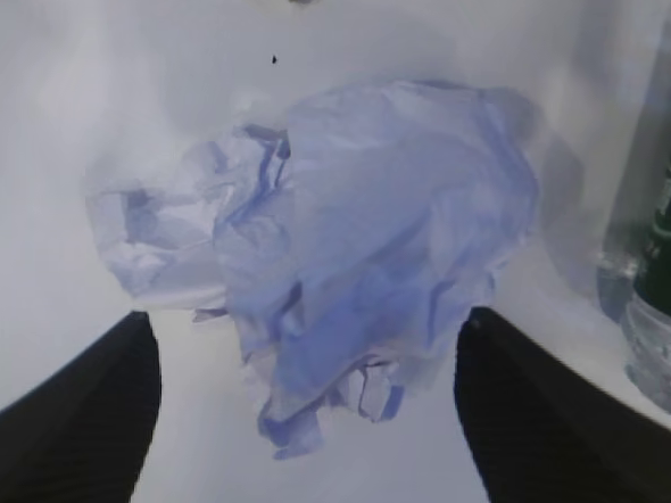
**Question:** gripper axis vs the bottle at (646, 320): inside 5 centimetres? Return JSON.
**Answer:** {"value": false}

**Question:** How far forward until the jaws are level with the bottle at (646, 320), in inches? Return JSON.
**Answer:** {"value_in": 1.2}

